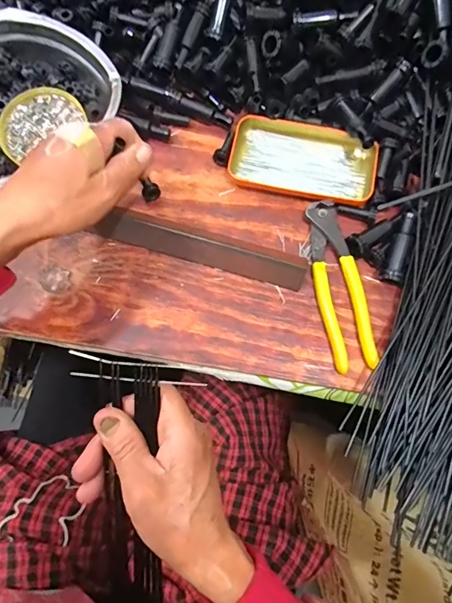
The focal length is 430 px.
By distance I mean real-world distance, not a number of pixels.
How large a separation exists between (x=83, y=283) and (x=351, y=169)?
29.6 cm

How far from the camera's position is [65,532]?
0.464m

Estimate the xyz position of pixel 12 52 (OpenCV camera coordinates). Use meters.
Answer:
(-0.221, -0.257, 0.442)

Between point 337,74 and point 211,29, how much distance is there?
0.138m

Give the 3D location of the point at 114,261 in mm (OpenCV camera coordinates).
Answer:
(-110, -39, 422)

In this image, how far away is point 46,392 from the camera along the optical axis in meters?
0.630

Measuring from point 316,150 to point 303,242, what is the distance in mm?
110

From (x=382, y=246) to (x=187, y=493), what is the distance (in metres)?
0.289

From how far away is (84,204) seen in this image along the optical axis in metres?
0.301

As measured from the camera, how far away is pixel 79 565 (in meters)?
0.468

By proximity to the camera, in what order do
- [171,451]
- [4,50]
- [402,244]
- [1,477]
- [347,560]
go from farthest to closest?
[347,560] → [1,477] → [4,50] → [402,244] → [171,451]

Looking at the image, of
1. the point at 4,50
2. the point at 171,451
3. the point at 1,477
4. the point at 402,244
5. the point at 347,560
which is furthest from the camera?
the point at 347,560

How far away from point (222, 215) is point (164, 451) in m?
0.245

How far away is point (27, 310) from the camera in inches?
15.86

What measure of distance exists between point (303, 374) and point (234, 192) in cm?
19.6

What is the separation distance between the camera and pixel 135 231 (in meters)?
0.417

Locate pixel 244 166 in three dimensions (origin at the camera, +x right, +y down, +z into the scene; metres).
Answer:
(0.019, -0.140, 0.442)

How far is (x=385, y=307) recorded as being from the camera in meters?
0.408

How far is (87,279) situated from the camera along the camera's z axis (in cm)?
41.6

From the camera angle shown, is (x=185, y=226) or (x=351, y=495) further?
(x=351, y=495)

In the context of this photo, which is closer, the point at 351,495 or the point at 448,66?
the point at 448,66

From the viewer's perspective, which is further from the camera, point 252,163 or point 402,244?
point 252,163

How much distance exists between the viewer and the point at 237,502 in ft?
1.673
